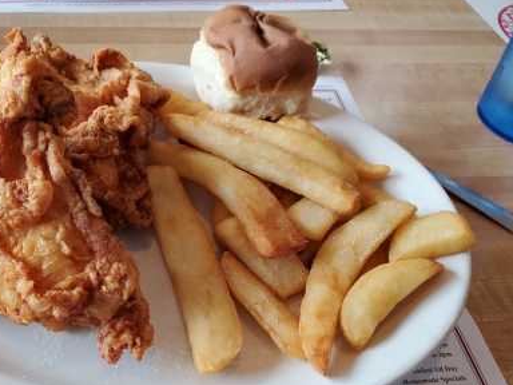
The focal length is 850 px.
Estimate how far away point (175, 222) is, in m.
0.390
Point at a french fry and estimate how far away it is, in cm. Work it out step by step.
Pixel: (194, 273)
Edges: (159, 166), (223, 366)
Apparent size = √((223 − 159)² + (366 − 166)²) = 210 px
Actual size ≈ 9.2 cm
Distance from the camera = focal length × actual size / apparent size = 850 × 9.2 / 210 = 37.2 cm
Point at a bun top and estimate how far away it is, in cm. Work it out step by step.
Pixel: (261, 50)
Edges: (205, 23), (315, 78)
Apparent size = √((315 − 205)² + (78 − 23)²) = 123 px
Actual size ≈ 6.4 cm
Distance from the camera = focal length × actual size / apparent size = 850 × 6.4 / 123 = 44.2 cm
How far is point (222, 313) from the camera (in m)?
0.358
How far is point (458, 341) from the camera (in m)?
0.405
